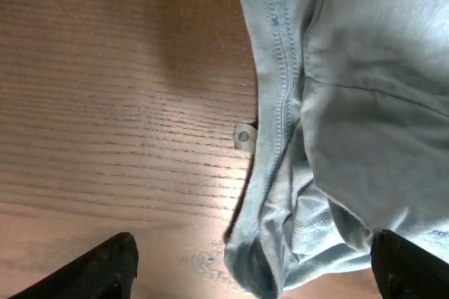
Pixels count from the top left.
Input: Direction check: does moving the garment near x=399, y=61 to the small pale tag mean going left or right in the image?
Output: left
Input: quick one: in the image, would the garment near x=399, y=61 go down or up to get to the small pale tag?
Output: down
